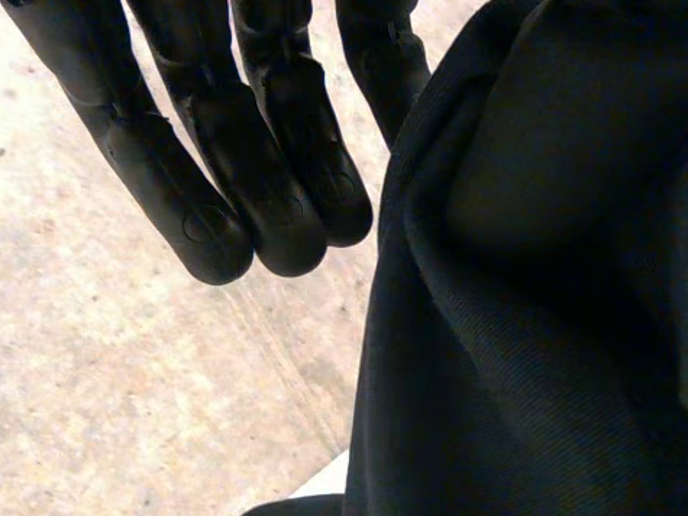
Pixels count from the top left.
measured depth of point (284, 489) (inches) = 26.4
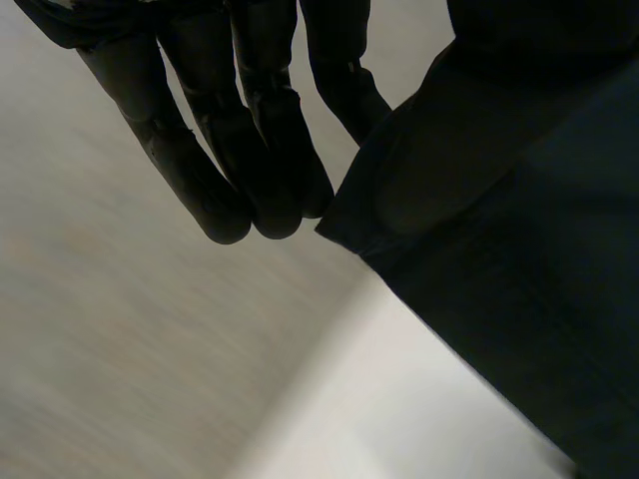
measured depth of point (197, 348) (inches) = 22.7
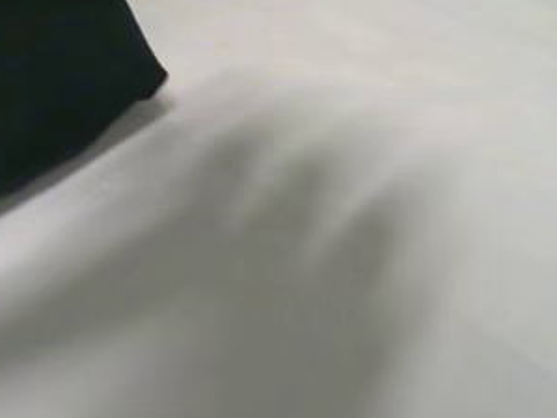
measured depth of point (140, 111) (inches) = 9.4
